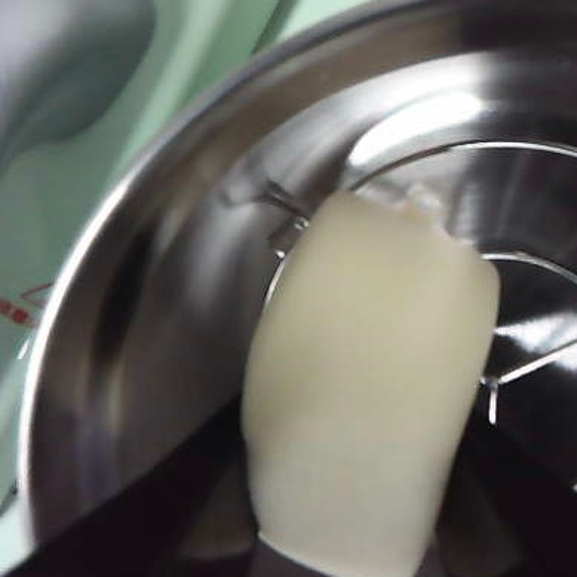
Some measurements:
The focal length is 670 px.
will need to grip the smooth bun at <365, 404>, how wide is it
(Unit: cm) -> 3.2 cm
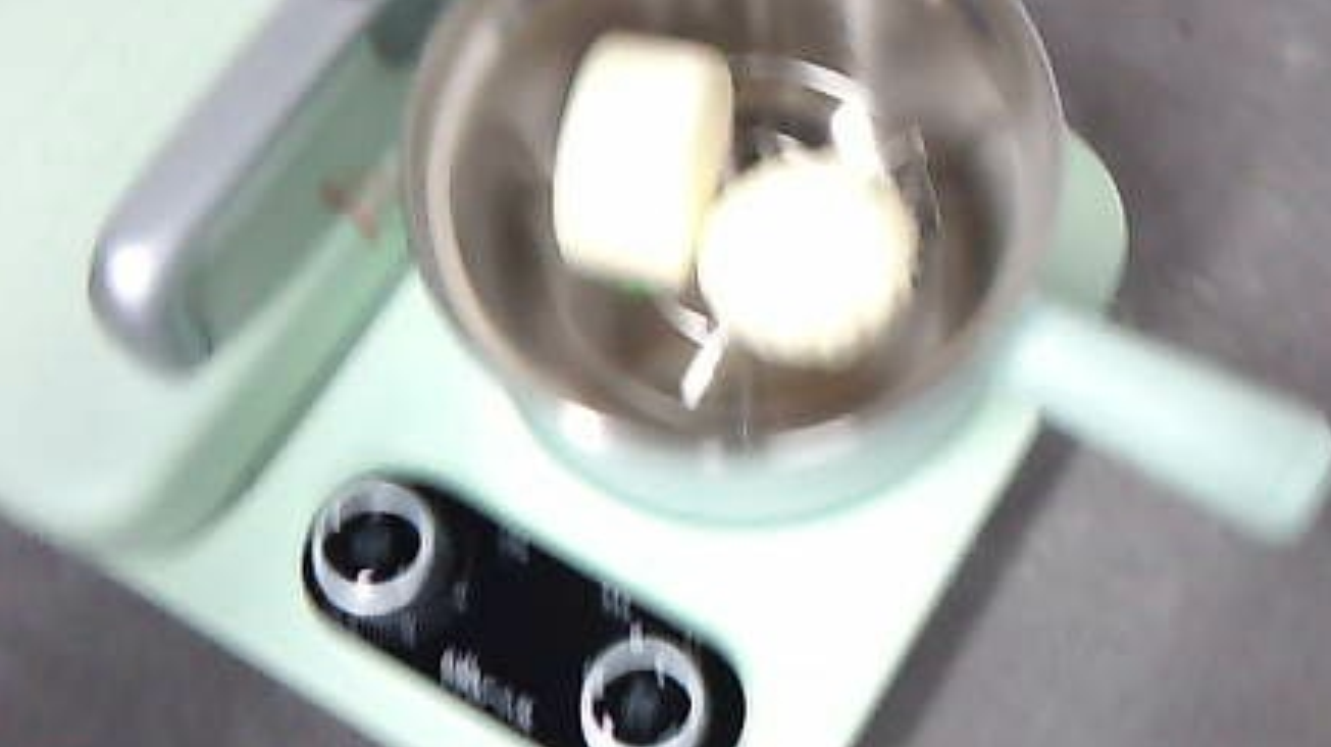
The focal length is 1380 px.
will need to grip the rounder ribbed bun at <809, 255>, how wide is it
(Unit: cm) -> 5.4 cm
